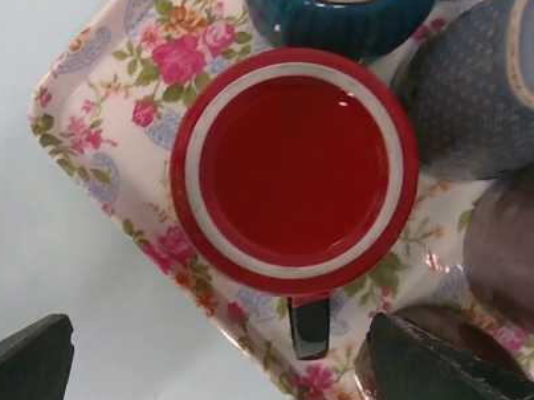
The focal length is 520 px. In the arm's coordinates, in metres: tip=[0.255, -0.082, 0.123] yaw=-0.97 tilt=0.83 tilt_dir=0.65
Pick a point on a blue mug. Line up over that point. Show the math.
Blue mug: pixel (354, 3)
Where the gripper would land: (234, 288)
Gap right in the image ≈ 0.047 m
Gap up in the image ≈ 0.109 m
Image right, in the arm's axes = (cos(yaw), sin(yaw)) = (cos(-0.97), sin(-0.97)) = (0.565, -0.825)
Image up, in the arm's axes = (-sin(yaw), cos(yaw)) = (0.825, 0.565)
Move = gap right × image right + gap up × image up = 0.047 × (0.565, -0.825) + 0.109 × (0.825, 0.565) = (0.116, 0.023) m
Goal = tip + move = (0.255, -0.082) + (0.116, 0.023) = (0.371, -0.059) m
Length of the move = √(0.116² + 0.023²) = 0.118 m
Lined up already (within 0.02 m)? 0.118 ≥ 0.02, so no
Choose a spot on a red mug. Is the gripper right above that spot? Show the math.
Red mug: pixel (294, 168)
Where the gripper would land: (234, 288)
Gap right in the image ≈ 0.024 m
Gap up in the image ≈ 0.048 m
Image right, in the arm's axes = (cos(yaw), sin(yaw)) = (cos(-0.97), sin(-0.97)) = (0.565, -0.825)
Image up, in the arm's axes = (-sin(yaw), cos(yaw)) = (0.825, 0.565)
Move = gap right × image right + gap up × image up = 0.024 × (0.565, -0.825) + 0.048 × (0.825, 0.565) = (0.053, 0.007) m
Goal = tip + move = (0.255, -0.082) + (0.053, 0.007) = (0.308, -0.075) m
Length of the move = √(0.053² + 0.007²) = 0.053 m
Lined up (within 0.02 m)? 0.053 ≥ 0.02, so no
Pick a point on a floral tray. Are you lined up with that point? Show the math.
Floral tray: pixel (113, 98)
Where the gripper would land: (234, 288)
Gap right in the image ≈ -0.059 m
Gap up in the image ≈ 0.094 m
Image right, in the arm's axes = (cos(yaw), sin(yaw)) = (cos(-0.97), sin(-0.97)) = (0.565, -0.825)
Image up, in the arm's axes = (-sin(yaw), cos(yaw)) = (0.825, 0.565)
Move = gap right × image right + gap up × image up = -0.059 × (0.565, -0.825) + 0.094 × (0.825, 0.565) = (0.044, 0.102) m
Goal = tip + move = (0.255, -0.082) + (0.044, 0.102) = (0.299, 0.020) m
Length of the move = √(0.044² + 0.102²) = 0.111 m
Lined up (within 0.02 m)? 0.111 ≥ 0.02, so no
